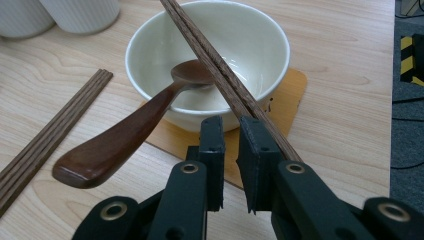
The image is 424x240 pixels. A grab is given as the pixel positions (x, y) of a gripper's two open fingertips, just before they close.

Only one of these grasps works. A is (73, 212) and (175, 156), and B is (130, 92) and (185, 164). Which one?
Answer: A

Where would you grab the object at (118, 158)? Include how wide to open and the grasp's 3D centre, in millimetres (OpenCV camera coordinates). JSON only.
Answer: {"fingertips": [[88, 131], [187, 148]], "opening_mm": 51, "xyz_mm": [-36, 9, 103]}

